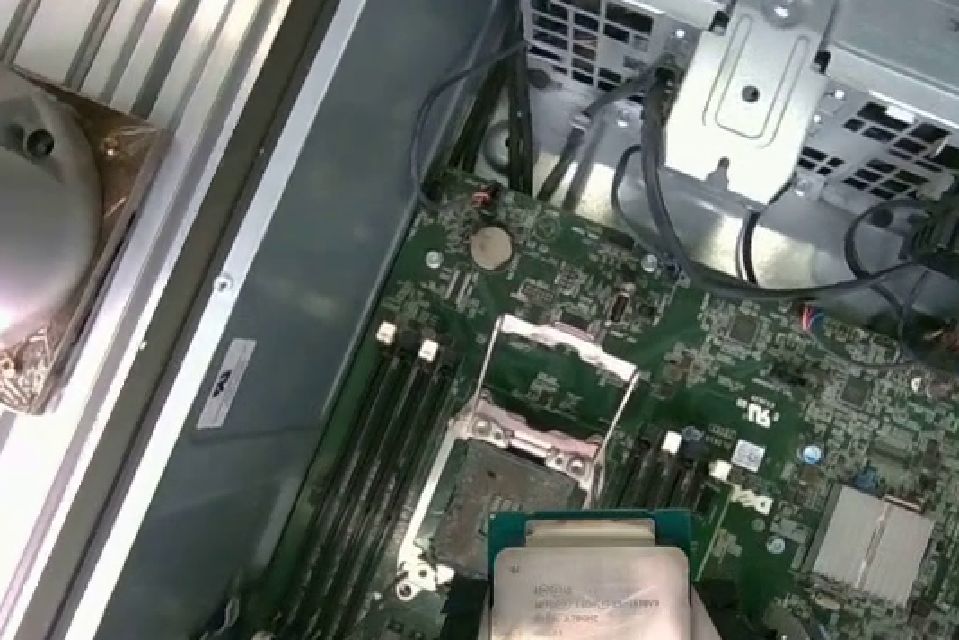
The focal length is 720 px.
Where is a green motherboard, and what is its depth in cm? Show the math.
Position in the image: (767, 425)
Edges: (340, 395), (955, 633)
Apparent size = √((955 - 340)² + (633 - 395)²) = 659 px
True size ≈ 30.0 cm
Distance from the camera = focal length · true size / apparent size = 720 · 30.0 / 659 = 32.8 cm
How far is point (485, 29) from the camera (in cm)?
33.6
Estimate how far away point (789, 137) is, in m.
0.253
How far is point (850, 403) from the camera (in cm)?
32.7
